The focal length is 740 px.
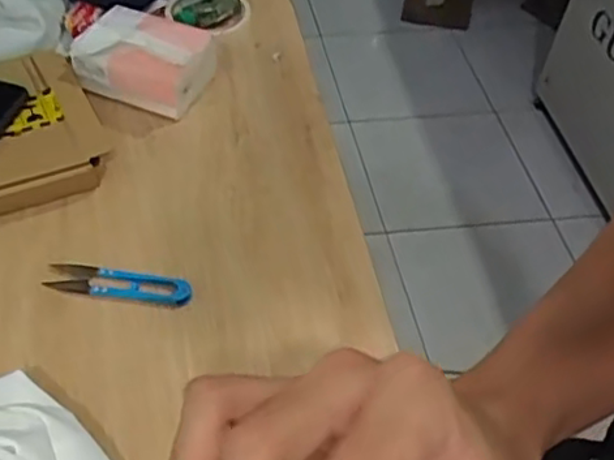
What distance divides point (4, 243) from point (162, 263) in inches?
5.69

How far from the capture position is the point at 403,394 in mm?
243

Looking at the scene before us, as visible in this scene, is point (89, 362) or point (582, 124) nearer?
point (89, 362)

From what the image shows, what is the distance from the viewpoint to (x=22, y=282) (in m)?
0.59

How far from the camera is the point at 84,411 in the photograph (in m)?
0.51

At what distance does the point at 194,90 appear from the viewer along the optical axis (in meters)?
0.75

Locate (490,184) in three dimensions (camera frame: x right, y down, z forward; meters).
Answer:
(0.456, -0.112, 1.918)

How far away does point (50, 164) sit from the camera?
64.4 cm

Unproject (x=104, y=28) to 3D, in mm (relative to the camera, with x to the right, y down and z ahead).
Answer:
(-202, -202, 743)

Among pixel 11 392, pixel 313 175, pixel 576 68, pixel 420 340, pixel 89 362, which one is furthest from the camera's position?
pixel 576 68

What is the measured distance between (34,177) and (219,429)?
454mm

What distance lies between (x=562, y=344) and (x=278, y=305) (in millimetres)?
280

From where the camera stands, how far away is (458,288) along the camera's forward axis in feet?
5.78

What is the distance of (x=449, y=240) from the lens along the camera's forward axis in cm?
180.5

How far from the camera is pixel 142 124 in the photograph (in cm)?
73.1

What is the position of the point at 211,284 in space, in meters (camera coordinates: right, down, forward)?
(-0.078, 0.045, 0.606)

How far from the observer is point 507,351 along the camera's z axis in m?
0.36

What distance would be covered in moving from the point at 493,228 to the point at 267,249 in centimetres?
128.9

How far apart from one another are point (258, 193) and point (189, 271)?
0.11 m

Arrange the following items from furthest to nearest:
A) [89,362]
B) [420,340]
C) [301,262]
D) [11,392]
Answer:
[420,340]
[301,262]
[89,362]
[11,392]

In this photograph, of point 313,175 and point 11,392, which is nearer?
point 11,392

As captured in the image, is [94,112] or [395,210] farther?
[395,210]

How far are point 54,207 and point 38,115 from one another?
0.326 feet
